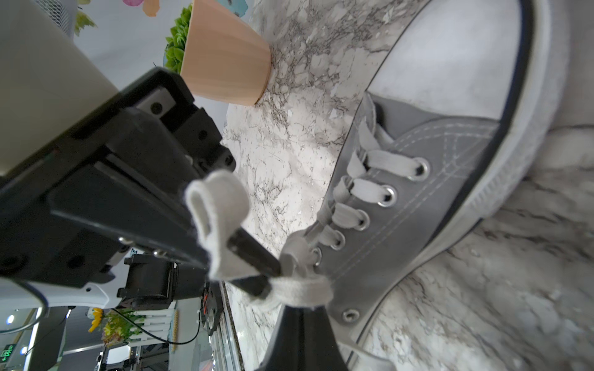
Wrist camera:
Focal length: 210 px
Question: Moving sideways, through which edge could the shoe leave the frame only after the longer trip: right or left? Format: JSON
Answer: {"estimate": "left"}

Question: Which side should I shove the shoe from, right or left, so it slides out of the frame across the closer side edge? Format: JSON
Answer: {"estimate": "left"}

